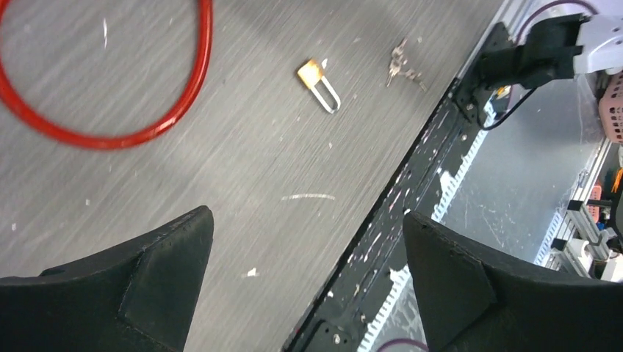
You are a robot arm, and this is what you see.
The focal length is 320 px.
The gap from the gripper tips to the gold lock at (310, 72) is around 28.3 cm.
